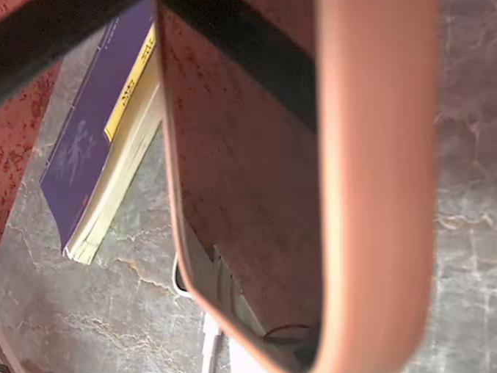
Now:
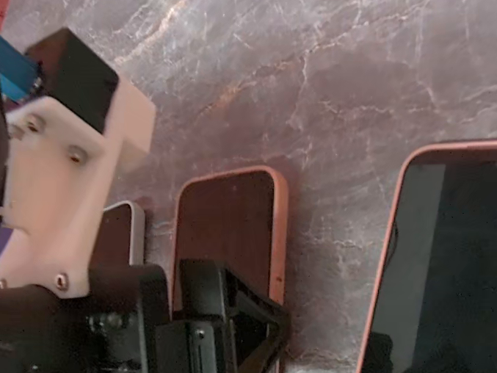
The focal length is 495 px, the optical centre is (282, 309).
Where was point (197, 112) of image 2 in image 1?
out of view
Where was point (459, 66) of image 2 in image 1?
out of view
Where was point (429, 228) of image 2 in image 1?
out of view
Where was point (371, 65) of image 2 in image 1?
out of view
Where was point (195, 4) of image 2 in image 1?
out of view
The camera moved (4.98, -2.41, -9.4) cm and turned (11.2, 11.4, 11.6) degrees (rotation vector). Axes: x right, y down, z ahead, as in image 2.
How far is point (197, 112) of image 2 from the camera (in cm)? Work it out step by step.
In image 1: out of view, so can't triangulate
Depth by eye ≈ 34.8 cm
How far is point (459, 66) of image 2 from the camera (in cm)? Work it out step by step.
In image 1: out of view, so can't triangulate
Depth by eye ≈ 24.2 cm
